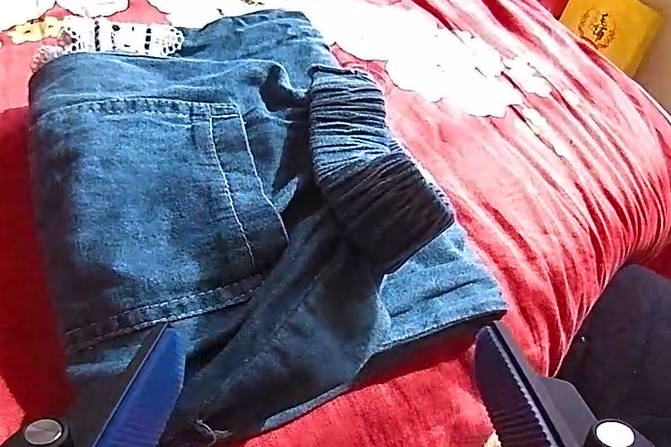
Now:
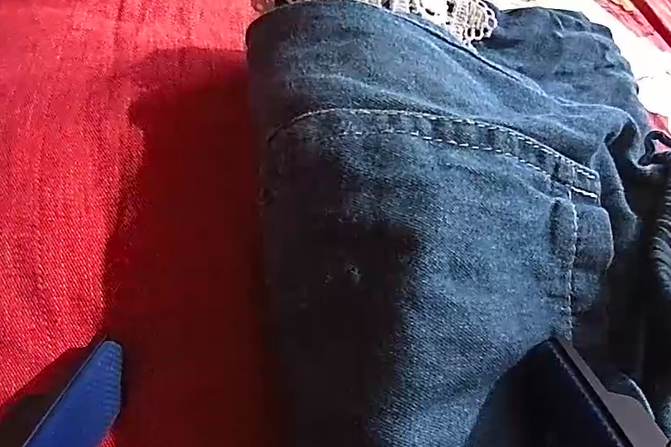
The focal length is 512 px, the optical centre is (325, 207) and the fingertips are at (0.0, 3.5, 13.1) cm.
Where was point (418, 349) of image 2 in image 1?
[81, 198]
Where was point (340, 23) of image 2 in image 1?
[63, 67]
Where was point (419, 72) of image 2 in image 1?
[102, 79]
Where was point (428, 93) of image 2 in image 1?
[107, 88]
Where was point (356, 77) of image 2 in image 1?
[66, 92]
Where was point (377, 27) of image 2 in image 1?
[81, 63]
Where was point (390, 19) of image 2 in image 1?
[90, 56]
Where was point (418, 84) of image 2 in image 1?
[101, 85]
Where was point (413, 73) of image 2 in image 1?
[98, 80]
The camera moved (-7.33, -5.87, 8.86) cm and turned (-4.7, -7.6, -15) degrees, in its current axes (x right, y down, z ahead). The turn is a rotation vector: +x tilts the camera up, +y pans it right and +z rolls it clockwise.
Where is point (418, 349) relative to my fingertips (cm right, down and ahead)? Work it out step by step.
Match in image 1: (81, 198)
Lens distortion: too large to triangulate
Depth by eye ≈ 8.2 cm
Right of the camera = (x - centre x) * depth / focal length = (418 - 325) * 8.2 / 512 = 1.5 cm
Down from the camera = (y - centre y) * depth / focal length = (349 - 207) * 8.2 / 512 = 2.3 cm
From the fingertips = (right, down, depth) - fingertips = (1.5, 2.3, 8.2) - (0.0, 3.5, 13.1) = (1.5, -1.2, -4.9) cm
If I closed now, would that point be between the fingertips? no
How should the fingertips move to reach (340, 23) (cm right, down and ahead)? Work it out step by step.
Match in image 1: (63, 67)
Lens distortion: too large to triangulate
Depth by eye ≈ 12.0 cm
Right of the camera ≈ 0.4 cm
Down from the camera ≈ -4.5 cm
From the fingertips = (right, down, depth) - fingertips = (0.4, -4.5, 12.0) - (0.0, 3.5, 13.1) = (0.4, -8.0, -1.1) cm
If I closed now, would that point be between the fingertips? no
